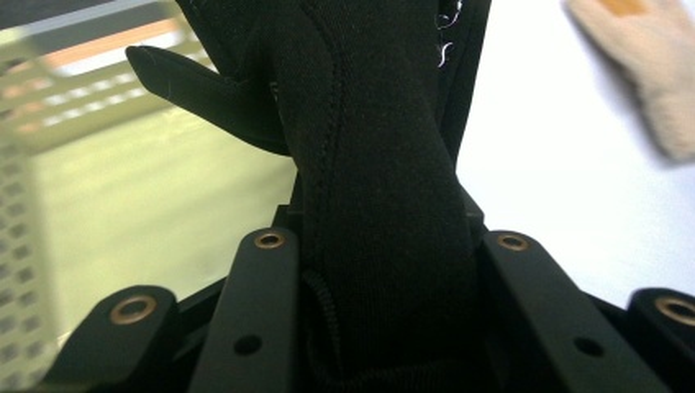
[request] Report the depth value at the spot at pixel (536, 113). Use inches.
[reply] 11.5 inches
[request] What depth does the camera see the spot at pixel (194, 233) at, in inches?
[reply] 9.3 inches
[request] Please give distance of the spot at pixel (536, 113) from the spot at pixel (158, 185). Use inches.
[reply] 11.7 inches
[request] Which is the more faraway one, the spot at pixel (100, 103) or the spot at pixel (648, 22)?
[reply] the spot at pixel (648, 22)
[request] How far into the scene is the spot at pixel (86, 182), counting from the camera, in inches?
[reply] 9.6 inches
[request] Please verify whether the lens is less than 5.5 inches from the spot at pixel (331, 329).
[reply] yes
[request] Can you tell if the spot at pixel (158, 185) is more than 5 inches away from the camera?
[reply] yes
